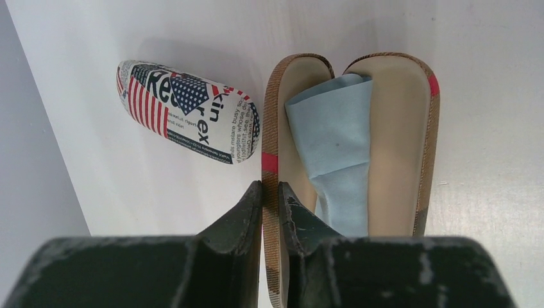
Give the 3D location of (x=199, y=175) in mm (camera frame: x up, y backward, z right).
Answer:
(-19, -284, -77)

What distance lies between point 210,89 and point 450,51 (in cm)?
15.4

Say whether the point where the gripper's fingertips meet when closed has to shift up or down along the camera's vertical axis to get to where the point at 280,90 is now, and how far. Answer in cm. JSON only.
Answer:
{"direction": "up", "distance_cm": 5.1}

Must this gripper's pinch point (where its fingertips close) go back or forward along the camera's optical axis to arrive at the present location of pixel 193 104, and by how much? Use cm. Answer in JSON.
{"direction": "forward", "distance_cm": 5.8}

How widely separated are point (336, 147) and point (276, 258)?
0.229 feet

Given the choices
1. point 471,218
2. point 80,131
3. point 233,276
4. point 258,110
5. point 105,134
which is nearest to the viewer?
point 233,276

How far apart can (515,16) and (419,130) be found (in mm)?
72

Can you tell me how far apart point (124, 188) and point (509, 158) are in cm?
39.5

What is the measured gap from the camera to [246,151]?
212 mm

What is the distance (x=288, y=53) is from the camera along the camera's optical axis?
20.0 cm

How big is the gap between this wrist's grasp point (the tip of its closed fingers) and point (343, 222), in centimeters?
5.5

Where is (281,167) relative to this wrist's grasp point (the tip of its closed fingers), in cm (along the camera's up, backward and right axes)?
(1.1, -0.9, 0.6)

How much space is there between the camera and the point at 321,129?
15.8cm

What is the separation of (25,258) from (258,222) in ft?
1.751

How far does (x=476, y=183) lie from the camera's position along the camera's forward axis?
164mm

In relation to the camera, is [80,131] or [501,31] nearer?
[501,31]

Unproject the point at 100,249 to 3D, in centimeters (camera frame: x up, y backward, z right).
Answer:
(-1.1, -3.3, -2.1)

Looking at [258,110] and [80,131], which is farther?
[80,131]

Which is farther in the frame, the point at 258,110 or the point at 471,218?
the point at 258,110

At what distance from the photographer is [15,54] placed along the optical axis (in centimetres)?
43.5

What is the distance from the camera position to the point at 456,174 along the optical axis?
0.168m

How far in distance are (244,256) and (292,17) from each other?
176 mm

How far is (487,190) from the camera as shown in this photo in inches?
6.37

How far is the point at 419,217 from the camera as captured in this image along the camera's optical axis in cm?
14.5

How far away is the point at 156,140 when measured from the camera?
30.3 cm

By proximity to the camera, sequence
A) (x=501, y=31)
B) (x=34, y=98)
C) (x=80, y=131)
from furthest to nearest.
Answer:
1. (x=34, y=98)
2. (x=80, y=131)
3. (x=501, y=31)

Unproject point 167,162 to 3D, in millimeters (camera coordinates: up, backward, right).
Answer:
(-6, -304, -118)
